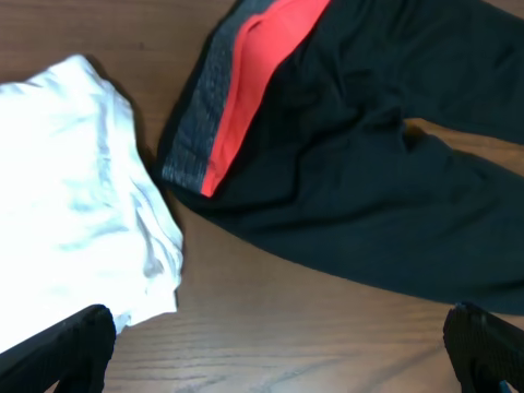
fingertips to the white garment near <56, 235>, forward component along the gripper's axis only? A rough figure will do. 6 inches
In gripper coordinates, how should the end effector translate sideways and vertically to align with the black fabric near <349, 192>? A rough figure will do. right by 3 inches, then down by 3 inches
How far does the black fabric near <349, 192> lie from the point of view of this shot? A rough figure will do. 14 inches
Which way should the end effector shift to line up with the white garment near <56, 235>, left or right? left
